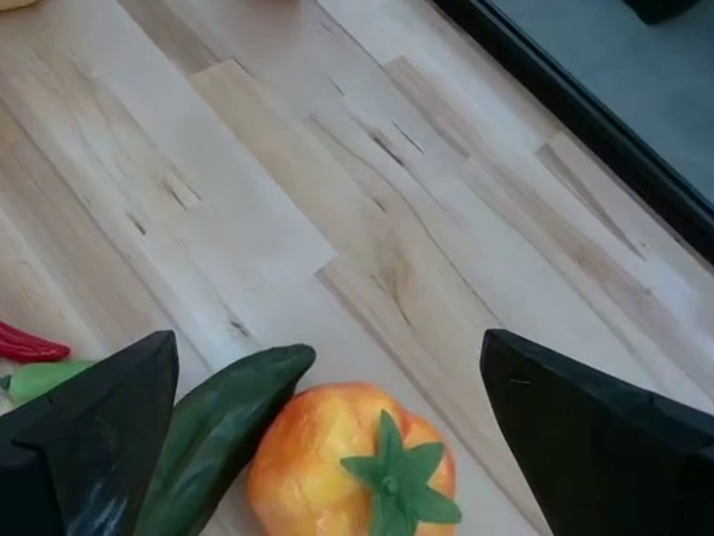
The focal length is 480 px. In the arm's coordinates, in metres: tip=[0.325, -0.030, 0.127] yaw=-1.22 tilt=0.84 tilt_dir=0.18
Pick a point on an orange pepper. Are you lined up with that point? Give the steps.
Orange pepper: pixel (311, 499)
Where the gripper would land if it went straight down: (267, 425)
Error right in the picture: about 0.012 m
Error up in the picture: about -0.028 m
Picture right, in the arm's axes = (cos(yaw), sin(yaw)) = (cos(-1.22), sin(-1.22)) = (0.344, -0.939)
Picture up, in the arm's axes = (-sin(yaw), cos(yaw)) = (0.939, 0.344)
Move = error right * picture right + error up * picture up = 0.012 * (0.344, -0.939) + (-0.028) * (0.939, 0.344) = (-0.022, -0.021) m
New position = tip + move = (0.325, -0.030) + (-0.022, -0.021) = (0.303, -0.051) m
Length of the move = sqrt((-0.022)^2 + (-0.021)^2) = 0.030 m
Lined up (within 0.02 m)? 0.030 >= 0.02, so no
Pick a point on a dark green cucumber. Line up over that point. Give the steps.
Dark green cucumber: pixel (222, 417)
Where the gripper would land if it went straight down: (267, 425)
Error right in the picture: about -0.019 m
Error up in the picture: about 0.004 m
Picture right, in the arm's axes = (cos(yaw), sin(yaw)) = (cos(-1.22), sin(-1.22)) = (0.344, -0.939)
Picture up, in the arm's axes = (-sin(yaw), cos(yaw)) = (0.939, 0.344)
Move = error right * picture right + error up * picture up = -0.019 * (0.344, -0.939) + 0.004 * (0.939, 0.344) = (-0.003, 0.019) m
New position = tip + move = (0.325, -0.030) + (-0.003, 0.019) = (0.322, -0.011) m
Length of the move = sqrt((-0.003)^2 + 0.019^2) = 0.019 m
Already lined up (within 0.02 m)? 0.019 < 0.02, so yes
